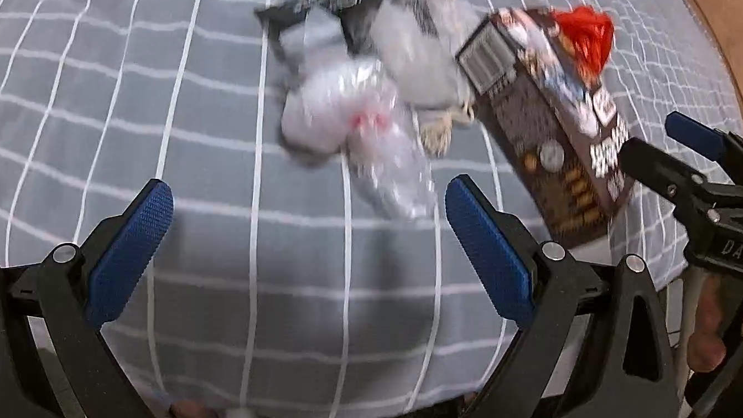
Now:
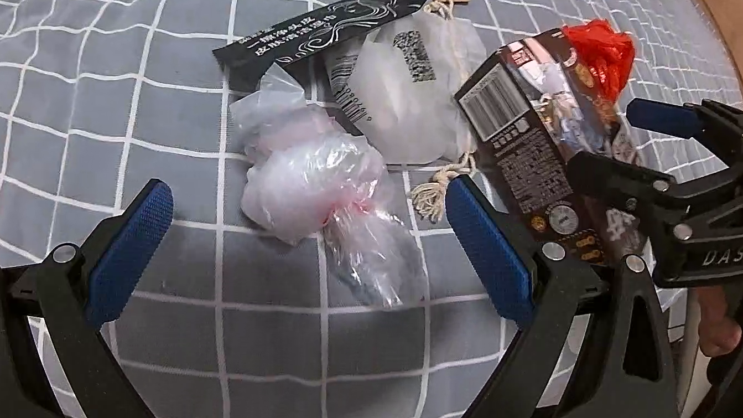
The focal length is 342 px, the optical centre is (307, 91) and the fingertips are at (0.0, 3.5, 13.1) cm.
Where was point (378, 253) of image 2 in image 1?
[396, 165]
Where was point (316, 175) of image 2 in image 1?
[347, 88]
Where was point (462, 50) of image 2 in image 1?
[462, 23]
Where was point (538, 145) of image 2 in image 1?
[526, 90]
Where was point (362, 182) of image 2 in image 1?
[384, 97]
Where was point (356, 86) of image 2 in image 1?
[375, 35]
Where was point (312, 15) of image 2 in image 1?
out of view
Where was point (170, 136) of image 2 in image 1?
[216, 73]
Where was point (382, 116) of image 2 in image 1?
[395, 60]
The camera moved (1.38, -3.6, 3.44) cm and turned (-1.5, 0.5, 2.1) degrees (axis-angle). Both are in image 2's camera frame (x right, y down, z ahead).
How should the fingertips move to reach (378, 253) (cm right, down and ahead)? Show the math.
In image 1: (396, 165)
Lens distortion: too large to triangulate
Depth ≈ 12.5 cm
Right of the camera ≈ 2.9 cm
Down from the camera ≈ 6.6 cm
From the fingertips = (right, down, depth) - fingertips = (2.9, 6.6, 12.5) - (0.0, 3.5, 13.1) = (2.9, 3.1, -0.6) cm
Between the fingers? no
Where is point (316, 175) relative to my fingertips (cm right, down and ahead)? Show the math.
In image 1: (347, 88)
Lens distortion: small
Without the rotation = (347, 88) rotated by (1.5, -0.5, -2.1) degrees = (344, 78)
Disparity in y = 78 - 175 = -97 px
Pixels from centre = 78 - 91 = -13 px
Depth = (focal length × move down - pixels from centre × move ahead) / disparity = (342 × (-3.6) - (-13) × 3.44) / (-97) = (-1231.2 - (-44.72)) / (-97) = -1186.48 / (-97) = 12.2 cm
Right of the camera = (x - centre x) × depth / focal length = (316 - 307) × 12.2 / 342 = 0.3 cm
Down from the camera = (y - centre y) × depth / focal length = (175 - 91) × 12.2 / 342 = 3.0 cm
From the fingertips = (right, down, depth) - fingertips = (0.3, 3.0, 12.2) - (0.0, 3.5, 13.1) = (0.3, -0.5, -0.9) cm
Between the fingers? yes
